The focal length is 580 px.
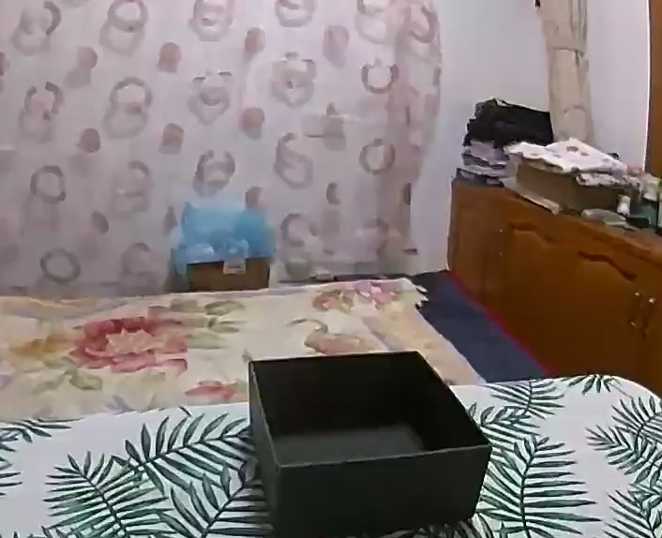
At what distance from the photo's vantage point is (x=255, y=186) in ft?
7.331

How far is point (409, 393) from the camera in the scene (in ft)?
1.386

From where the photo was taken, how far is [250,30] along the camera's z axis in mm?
2067

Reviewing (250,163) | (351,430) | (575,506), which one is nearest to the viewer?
(575,506)

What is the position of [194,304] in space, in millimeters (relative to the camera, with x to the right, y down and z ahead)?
(-341, 85, 1421)

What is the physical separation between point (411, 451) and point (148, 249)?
1924 millimetres

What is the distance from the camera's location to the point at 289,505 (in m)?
0.289

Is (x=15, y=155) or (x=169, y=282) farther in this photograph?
(x=169, y=282)

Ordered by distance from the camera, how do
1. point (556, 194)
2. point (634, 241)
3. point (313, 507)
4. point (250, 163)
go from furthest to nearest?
point (250, 163) > point (556, 194) > point (634, 241) > point (313, 507)

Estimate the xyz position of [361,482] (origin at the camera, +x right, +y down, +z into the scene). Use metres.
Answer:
(0.018, 0.113, 0.295)

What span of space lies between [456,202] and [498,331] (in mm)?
1179

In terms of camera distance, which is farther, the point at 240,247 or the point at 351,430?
the point at 240,247

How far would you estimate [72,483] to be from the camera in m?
0.333

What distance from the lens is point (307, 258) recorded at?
2.331 metres

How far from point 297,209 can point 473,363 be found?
1239 millimetres

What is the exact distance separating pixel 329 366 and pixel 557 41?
2180 millimetres

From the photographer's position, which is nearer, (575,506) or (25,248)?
(575,506)

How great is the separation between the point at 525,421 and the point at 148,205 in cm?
190.8

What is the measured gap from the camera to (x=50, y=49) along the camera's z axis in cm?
183.9

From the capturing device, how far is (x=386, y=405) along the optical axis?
0.422 m

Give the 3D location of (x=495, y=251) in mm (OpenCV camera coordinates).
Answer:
(636, -86, 2184)

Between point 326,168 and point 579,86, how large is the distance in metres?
1.084

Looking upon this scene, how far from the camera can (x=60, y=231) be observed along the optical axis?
6.611ft
